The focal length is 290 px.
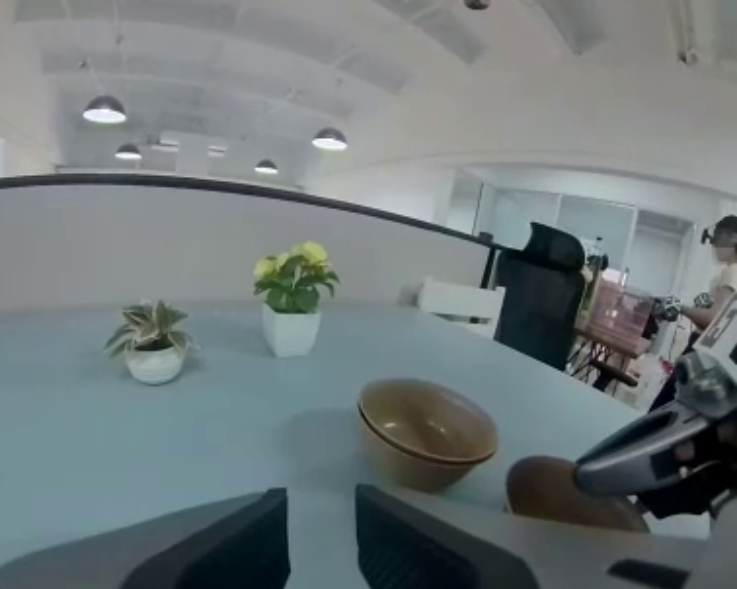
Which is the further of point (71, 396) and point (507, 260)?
point (507, 260)

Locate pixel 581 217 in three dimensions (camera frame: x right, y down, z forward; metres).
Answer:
(3.408, -1.287, 4.273)

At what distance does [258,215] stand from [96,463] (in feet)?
1.825

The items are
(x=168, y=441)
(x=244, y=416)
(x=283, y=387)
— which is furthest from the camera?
(x=283, y=387)

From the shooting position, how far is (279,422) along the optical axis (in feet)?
0.818

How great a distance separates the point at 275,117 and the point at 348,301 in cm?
570.3

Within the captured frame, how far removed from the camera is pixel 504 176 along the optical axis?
4.594 meters

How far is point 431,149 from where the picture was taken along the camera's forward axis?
4283 millimetres

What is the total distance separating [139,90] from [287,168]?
3.198 m

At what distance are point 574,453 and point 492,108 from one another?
174.73 inches

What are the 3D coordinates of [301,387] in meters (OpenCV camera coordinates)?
(-0.077, 0.108, 0.321)

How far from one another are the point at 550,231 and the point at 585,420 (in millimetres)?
1098

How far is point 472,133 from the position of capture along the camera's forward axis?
3.808 meters

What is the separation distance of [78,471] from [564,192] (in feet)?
18.969

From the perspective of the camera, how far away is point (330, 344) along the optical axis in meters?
0.471

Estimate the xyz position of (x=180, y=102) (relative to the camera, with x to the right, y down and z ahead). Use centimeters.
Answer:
(-320.4, -362.0, 421.4)

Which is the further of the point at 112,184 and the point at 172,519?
the point at 112,184

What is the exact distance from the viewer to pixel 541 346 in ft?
4.111

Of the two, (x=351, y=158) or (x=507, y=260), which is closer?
(x=507, y=260)

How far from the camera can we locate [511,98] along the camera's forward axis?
3.351 meters

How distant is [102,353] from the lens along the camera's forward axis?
10.86 inches

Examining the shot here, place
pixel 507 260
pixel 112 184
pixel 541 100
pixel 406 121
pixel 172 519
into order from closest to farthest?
pixel 172 519 → pixel 112 184 → pixel 507 260 → pixel 541 100 → pixel 406 121

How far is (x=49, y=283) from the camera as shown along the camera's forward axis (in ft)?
1.174
